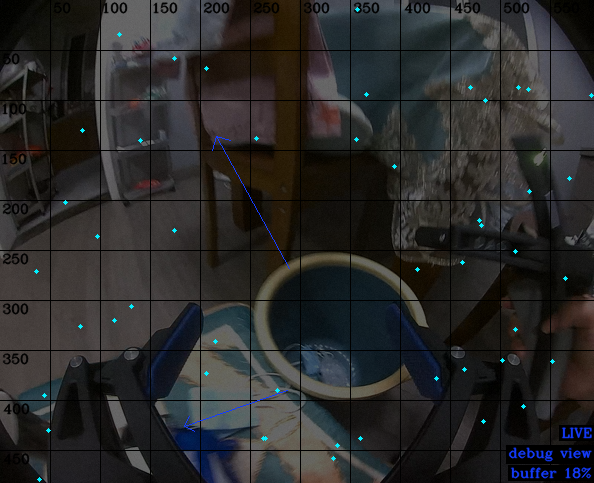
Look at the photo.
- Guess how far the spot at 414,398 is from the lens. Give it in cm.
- Looks like 40.9 cm.
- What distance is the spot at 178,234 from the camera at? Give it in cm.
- Roughly 88.8 cm from the viewpoint.
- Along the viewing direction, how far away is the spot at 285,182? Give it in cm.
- Somewhere near 36.2 cm.
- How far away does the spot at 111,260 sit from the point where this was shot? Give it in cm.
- 71.1 cm, roughly.
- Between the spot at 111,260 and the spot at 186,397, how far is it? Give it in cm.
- approx 79.8 cm
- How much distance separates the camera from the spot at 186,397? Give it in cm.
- That's 21.6 cm.
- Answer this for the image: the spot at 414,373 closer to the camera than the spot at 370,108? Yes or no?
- Yes
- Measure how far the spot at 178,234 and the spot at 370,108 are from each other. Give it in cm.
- About 85.0 cm.
